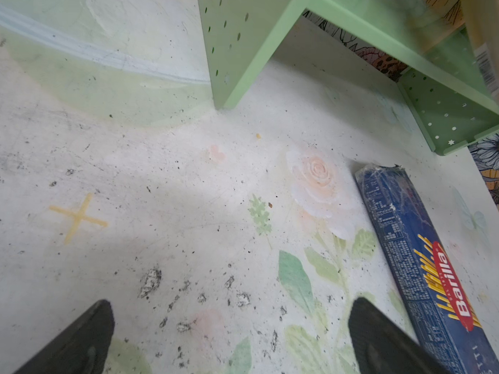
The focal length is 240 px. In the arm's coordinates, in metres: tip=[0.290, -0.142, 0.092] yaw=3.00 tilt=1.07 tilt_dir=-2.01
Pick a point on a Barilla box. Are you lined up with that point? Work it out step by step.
Barilla box: at (448, 327)
Spot straight below the gripper: (170, 321)
Error right in the picture ≈ 0.267 m
Error up in the picture ≈ -0.004 m
Picture right, in the arm's axes = (cos(yaw), sin(yaw)) = (cos(3.00), sin(3.00)) = (-0.990, 0.141)
Picture up, in the arm's axes = (-sin(yaw), cos(yaw)) = (-0.141, -0.990)
Move = error right × picture right + error up × picture up = 0.267 × (-0.990, 0.141) + (-0.004) × (-0.141, -0.990) = (-0.264, 0.042) m
Target = tip + move = (0.290, -0.142) + (-0.264, 0.042) = (0.026, -0.100) m
Length of the move = √((-0.264)² + 0.042²) = 0.267 m
Lined up (within 0.02 m)? 0.267 ≥ 0.02, so no
